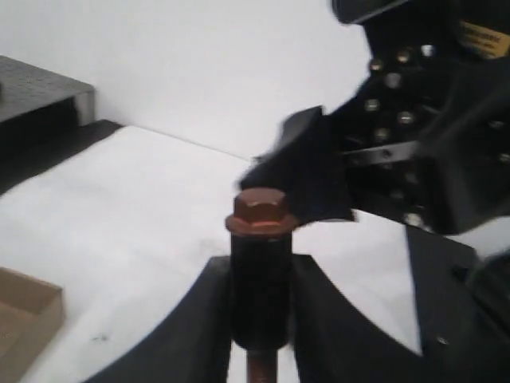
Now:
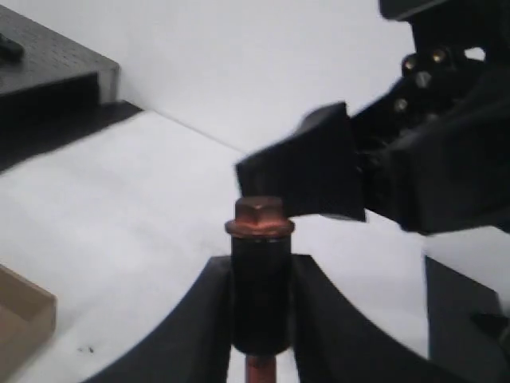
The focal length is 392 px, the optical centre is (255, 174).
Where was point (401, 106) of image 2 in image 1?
moved
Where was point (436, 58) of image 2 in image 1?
moved
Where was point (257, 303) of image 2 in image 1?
moved
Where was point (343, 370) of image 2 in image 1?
on the gripper
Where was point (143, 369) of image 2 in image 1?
on the gripper
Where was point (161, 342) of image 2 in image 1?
on the gripper
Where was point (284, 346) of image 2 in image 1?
on the gripper
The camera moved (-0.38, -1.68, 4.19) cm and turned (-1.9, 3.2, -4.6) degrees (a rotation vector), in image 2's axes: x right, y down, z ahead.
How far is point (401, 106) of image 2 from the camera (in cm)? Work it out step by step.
Same point in image 1: it moved, so can't triangulate
Estimated depth: about 16.3 cm
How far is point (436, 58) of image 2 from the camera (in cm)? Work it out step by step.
Same point in image 1: it moved, so can't triangulate
Estimated depth: about 17.1 cm
